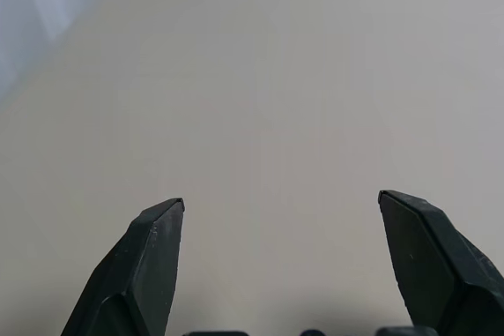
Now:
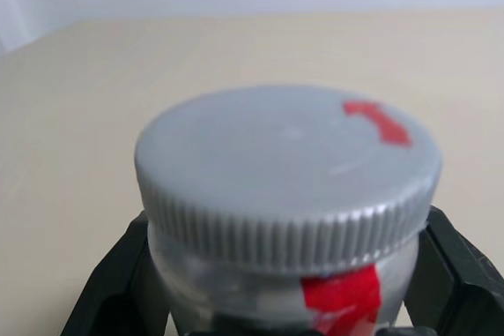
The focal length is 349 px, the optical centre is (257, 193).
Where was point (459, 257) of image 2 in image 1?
on the gripper
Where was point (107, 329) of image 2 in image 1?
on the gripper
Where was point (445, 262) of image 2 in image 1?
on the gripper
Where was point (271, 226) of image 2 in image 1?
out of view
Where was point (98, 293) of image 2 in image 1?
on the gripper
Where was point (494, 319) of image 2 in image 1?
on the gripper
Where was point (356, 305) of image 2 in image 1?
out of view
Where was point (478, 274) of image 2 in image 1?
on the gripper
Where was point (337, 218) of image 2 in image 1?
out of view
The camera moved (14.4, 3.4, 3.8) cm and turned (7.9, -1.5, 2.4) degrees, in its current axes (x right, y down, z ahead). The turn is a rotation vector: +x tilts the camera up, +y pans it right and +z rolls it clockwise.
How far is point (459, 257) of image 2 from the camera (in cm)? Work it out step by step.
Match in image 1: it moves with the camera, so can't triangulate
Estimated depth ≈ 8.2 cm
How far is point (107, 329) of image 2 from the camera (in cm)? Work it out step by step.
Match in image 1: it moves with the camera, so can't triangulate
Estimated depth ≈ 7.7 cm
